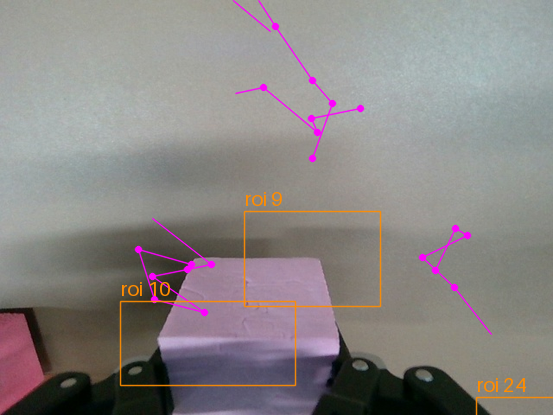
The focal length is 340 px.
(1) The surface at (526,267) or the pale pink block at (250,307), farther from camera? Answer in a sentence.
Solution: In this photo, of the surface at (526,267) and the pale pink block at (250,307), the more distant one is the surface at (526,267).
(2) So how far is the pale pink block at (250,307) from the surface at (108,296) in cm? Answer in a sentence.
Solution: Measured point to point, the pale pink block at (250,307) and the surface at (108,296) are 17.4 cm apart.
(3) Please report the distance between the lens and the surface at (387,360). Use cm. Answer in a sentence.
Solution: In camera coordinates, the surface at (387,360) has a depth of 24.3 cm.
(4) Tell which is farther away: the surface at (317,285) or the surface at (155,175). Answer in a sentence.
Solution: Checking the surface at (317,285) against the surface at (155,175), the farther from the camera turns out to be the surface at (155,175).
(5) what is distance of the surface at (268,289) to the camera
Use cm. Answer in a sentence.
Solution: From the viewpoint of this photo, the surface at (268,289) is 14.3 cm away.
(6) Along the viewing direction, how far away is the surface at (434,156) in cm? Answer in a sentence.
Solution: The range from the camera to the surface at (434,156) is 20.4 cm.
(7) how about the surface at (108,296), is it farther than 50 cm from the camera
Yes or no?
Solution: No.
